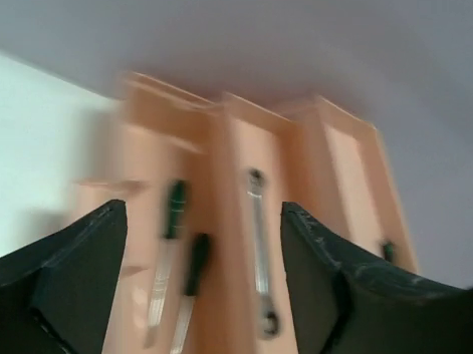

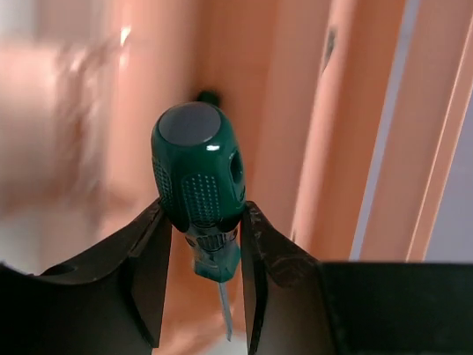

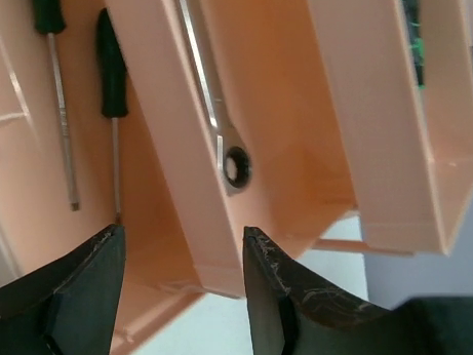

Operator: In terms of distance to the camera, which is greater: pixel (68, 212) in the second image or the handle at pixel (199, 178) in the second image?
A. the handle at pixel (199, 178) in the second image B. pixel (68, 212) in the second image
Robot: B.
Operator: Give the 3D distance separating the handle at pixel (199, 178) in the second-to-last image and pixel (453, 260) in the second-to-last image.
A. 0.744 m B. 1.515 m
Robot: A.
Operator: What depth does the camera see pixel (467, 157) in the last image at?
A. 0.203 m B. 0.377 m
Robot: B.
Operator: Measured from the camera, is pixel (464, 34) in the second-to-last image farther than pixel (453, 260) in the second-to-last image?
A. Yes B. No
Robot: B.
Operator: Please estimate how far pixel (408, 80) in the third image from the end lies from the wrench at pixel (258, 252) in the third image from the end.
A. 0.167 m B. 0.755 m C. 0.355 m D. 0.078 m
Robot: C.
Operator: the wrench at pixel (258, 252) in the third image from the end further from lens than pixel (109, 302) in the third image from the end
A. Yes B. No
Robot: A.
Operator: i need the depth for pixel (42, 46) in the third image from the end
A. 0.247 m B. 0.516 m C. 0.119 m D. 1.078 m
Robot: B.
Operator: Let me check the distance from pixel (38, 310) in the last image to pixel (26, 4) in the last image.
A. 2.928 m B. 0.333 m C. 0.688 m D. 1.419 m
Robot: B.
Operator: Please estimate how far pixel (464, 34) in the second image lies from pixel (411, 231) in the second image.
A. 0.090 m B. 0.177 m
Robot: B.
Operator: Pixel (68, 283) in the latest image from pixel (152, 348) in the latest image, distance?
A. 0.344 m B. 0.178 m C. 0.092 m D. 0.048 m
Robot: A.
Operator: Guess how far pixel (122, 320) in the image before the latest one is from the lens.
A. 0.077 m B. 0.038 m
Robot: A.
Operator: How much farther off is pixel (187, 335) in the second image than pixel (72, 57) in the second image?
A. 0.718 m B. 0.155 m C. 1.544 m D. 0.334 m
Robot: B.
